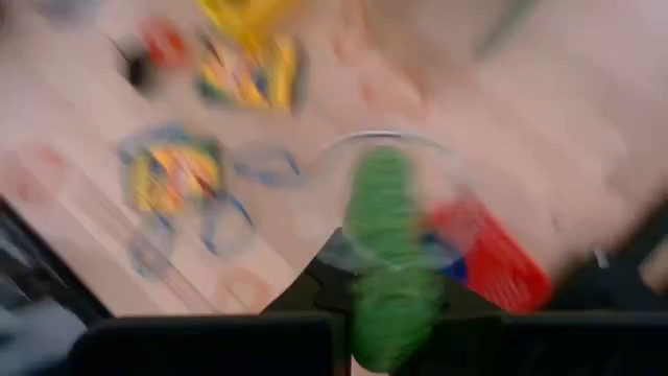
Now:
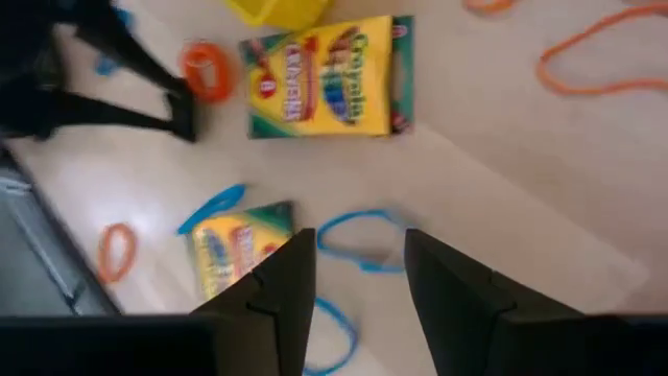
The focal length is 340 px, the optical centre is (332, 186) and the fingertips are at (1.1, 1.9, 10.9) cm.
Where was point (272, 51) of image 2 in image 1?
[225, 51]
